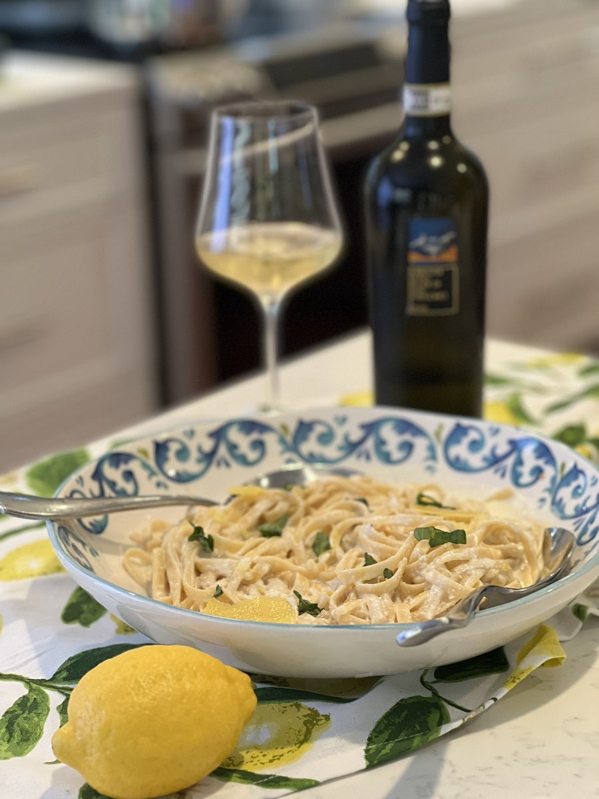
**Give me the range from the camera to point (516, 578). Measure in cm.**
86.4 centimetres

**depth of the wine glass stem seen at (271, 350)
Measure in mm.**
1113 millimetres

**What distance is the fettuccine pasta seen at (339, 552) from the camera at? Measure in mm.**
894 millimetres

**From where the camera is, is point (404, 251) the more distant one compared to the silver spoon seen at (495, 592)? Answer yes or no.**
yes

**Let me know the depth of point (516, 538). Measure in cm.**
88.7 centimetres

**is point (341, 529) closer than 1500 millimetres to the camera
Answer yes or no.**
yes

